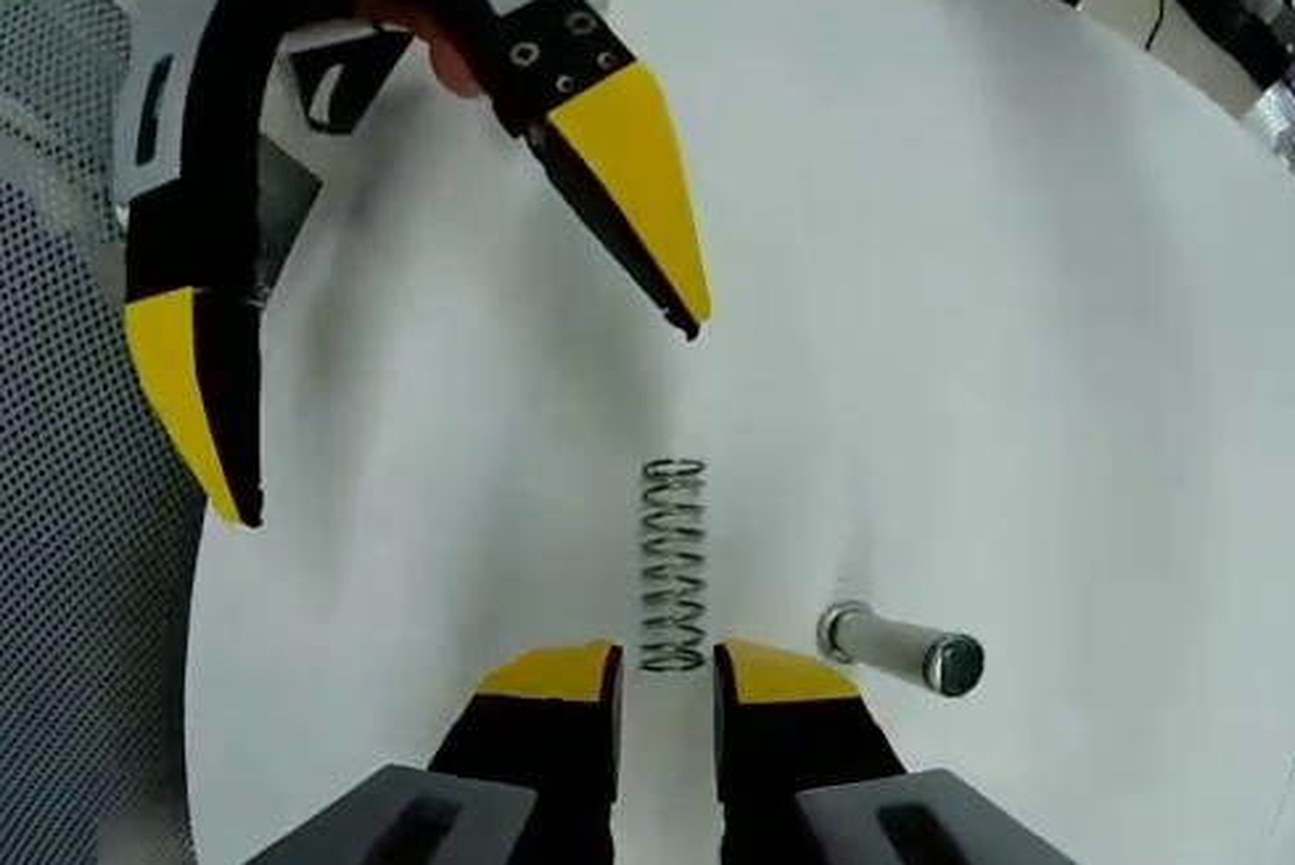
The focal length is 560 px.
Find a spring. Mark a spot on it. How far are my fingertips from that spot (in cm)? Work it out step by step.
Where the fingertips would meet: pixel (663, 660), depth ≈ 12.5 cm
Spring: pixel (669, 546), depth ≈ 13.4 cm
Ahead = object depth − fingertip depth = 13.4 − 12.5 = 0.9 cm
Right of the fingertips ≈ 0.2 cm
Down from the fingertips ≈ -2.7 cm
Distance = √(ahead² + right² + down²) = √(0.9² + 0.2² + (-2.7)²) = 2.9 cm
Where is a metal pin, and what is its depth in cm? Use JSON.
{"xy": [939, 662], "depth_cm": 7.3}
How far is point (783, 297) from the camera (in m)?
0.155
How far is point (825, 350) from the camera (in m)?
0.150
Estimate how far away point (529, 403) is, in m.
0.146
